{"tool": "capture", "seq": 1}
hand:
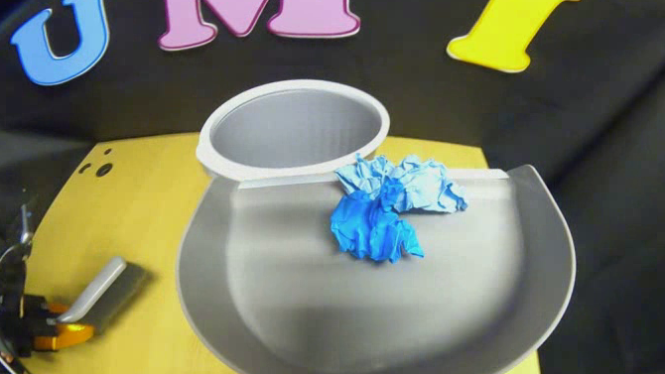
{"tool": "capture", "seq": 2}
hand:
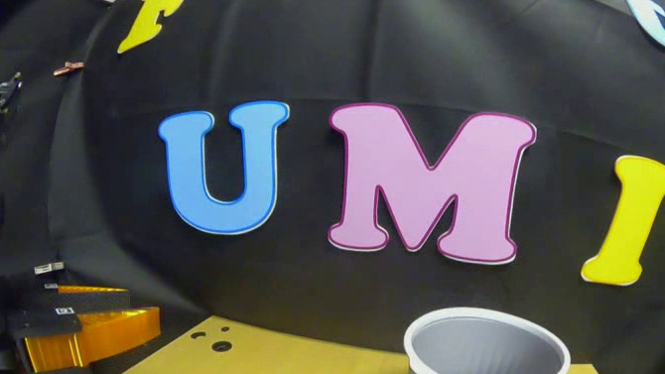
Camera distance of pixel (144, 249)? It's about 72.0 cm away.
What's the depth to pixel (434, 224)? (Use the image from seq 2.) Around 50.6 cm.
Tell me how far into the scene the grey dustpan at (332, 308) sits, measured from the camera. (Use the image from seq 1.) Approximately 16.0 cm.
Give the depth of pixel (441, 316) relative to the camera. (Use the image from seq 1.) Close to 14.8 cm.
